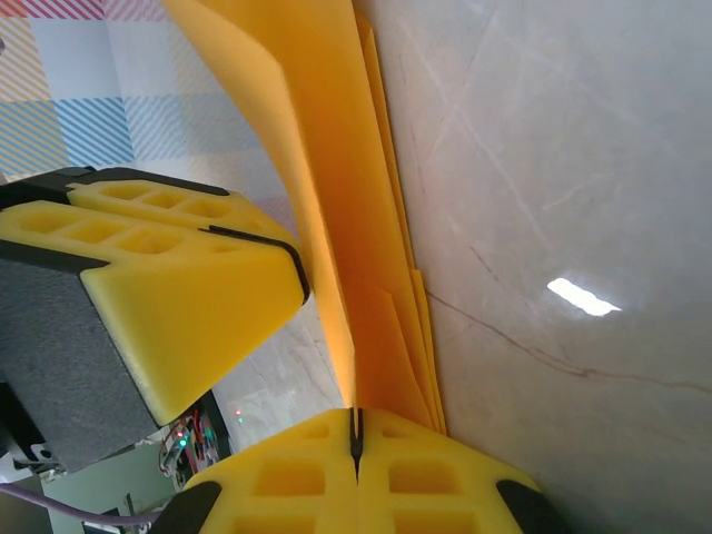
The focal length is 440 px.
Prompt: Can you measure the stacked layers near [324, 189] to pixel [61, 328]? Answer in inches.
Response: About 2.2 in, straight-line.

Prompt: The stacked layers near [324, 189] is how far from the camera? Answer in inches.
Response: Approximately 3.1 in.

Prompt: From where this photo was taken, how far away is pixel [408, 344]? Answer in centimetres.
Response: Approximately 7.8 cm.

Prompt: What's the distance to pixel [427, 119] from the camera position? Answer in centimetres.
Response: Its depth is about 6.5 cm.

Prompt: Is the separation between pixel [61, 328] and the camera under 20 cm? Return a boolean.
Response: True

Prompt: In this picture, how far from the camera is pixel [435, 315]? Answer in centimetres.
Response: 7.4 cm or so.

